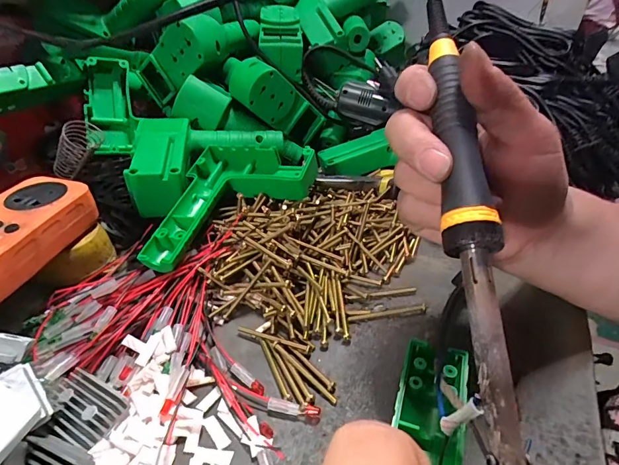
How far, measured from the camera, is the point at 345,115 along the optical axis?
48.6 centimetres

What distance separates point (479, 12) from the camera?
58.0 cm

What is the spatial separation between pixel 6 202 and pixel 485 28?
0.61 meters

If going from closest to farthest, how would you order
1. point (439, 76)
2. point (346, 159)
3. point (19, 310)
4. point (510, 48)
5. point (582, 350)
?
point (439, 76) < point (582, 350) < point (19, 310) < point (346, 159) < point (510, 48)

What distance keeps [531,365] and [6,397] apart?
30.0cm

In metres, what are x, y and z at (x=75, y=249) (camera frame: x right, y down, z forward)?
(-0.185, 0.013, 0.301)

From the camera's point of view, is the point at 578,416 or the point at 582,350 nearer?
the point at 578,416

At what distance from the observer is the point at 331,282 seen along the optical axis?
0.30 metres

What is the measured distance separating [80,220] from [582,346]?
38.3 centimetres

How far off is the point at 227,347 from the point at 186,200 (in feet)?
0.46

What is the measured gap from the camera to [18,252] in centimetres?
25.1

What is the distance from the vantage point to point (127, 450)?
205 mm

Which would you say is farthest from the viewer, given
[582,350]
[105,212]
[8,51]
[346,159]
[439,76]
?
[8,51]

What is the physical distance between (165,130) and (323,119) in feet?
0.62

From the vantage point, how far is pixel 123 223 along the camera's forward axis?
353 millimetres

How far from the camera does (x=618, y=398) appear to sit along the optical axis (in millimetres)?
227

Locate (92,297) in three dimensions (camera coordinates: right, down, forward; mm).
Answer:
(-158, 47, 276)

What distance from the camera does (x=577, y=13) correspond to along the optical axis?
0.65 m

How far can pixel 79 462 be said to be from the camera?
180 mm

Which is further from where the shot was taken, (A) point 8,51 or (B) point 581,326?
(A) point 8,51

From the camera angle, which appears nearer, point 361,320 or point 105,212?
point 361,320

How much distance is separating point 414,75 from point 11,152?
1.575 ft

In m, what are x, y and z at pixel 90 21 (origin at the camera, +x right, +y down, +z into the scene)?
(-0.288, -0.277, 0.500)
